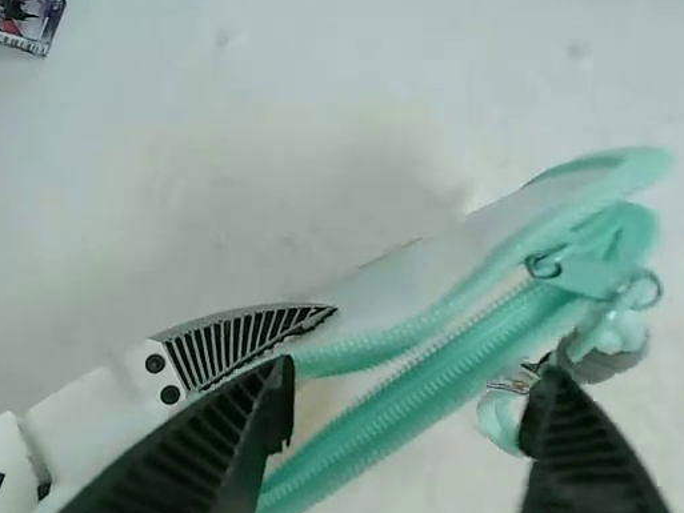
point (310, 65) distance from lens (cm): 36.9
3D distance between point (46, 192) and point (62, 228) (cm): 2.7
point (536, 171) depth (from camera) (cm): 33.4
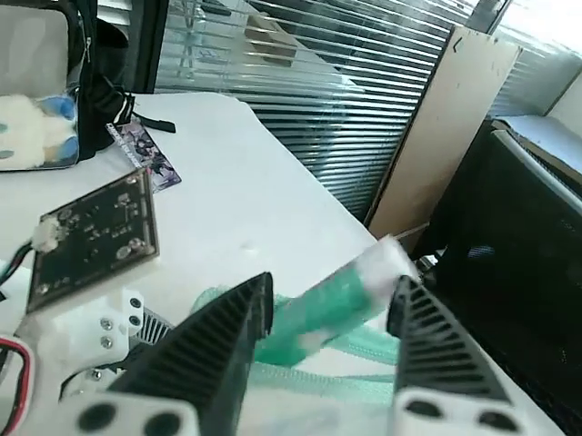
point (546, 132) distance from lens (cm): 160.6
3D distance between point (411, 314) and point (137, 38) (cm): 65.0
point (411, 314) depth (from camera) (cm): 11.1
